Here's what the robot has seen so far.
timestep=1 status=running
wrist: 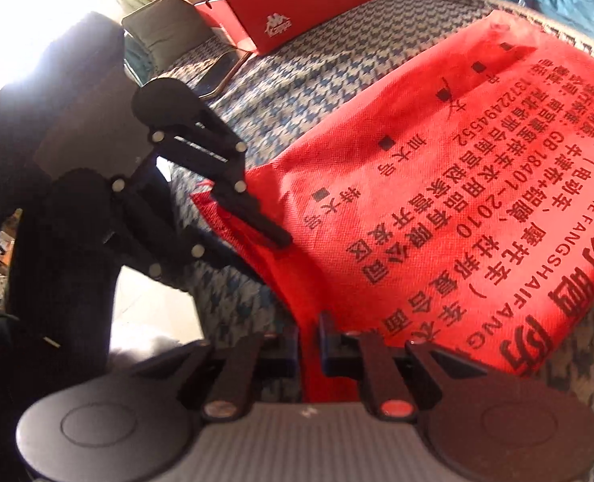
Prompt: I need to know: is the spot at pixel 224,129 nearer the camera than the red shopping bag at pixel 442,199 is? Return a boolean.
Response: False

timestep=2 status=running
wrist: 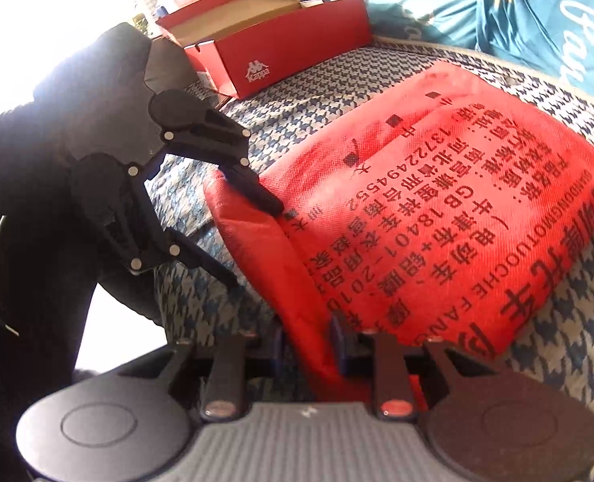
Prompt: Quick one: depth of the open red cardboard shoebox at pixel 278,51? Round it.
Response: About 0.46 m.

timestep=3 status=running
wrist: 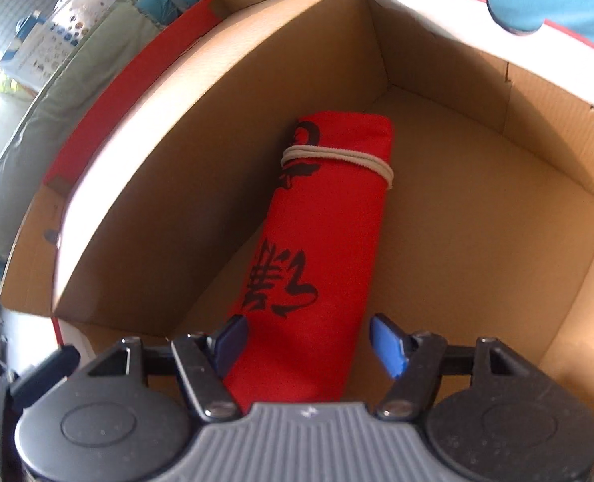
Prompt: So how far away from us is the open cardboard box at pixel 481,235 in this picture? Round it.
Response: About 0.18 m.

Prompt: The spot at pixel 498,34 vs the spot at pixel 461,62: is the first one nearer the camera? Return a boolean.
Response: True

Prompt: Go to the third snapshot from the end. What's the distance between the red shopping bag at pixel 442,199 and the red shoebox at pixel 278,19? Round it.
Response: About 0.41 m.

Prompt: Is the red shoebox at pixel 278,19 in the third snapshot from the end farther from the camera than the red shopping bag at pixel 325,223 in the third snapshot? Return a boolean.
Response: True

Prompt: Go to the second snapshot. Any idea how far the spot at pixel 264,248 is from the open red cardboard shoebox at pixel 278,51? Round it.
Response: About 0.45 m.

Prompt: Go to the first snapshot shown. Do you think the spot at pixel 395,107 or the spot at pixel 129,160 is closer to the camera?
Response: The spot at pixel 129,160.

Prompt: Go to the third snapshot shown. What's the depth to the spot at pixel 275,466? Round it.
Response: About 0.04 m.

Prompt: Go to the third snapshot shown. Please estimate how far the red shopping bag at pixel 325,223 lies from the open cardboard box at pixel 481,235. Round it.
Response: About 0.11 m.

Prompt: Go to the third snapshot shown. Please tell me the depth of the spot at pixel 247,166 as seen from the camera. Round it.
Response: About 0.21 m.

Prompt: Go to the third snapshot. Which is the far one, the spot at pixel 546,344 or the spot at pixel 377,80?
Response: The spot at pixel 377,80.

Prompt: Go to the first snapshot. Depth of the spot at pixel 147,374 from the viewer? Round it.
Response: About 0.07 m.

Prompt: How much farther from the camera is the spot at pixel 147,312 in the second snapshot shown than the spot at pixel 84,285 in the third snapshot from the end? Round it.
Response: 0.13 m.

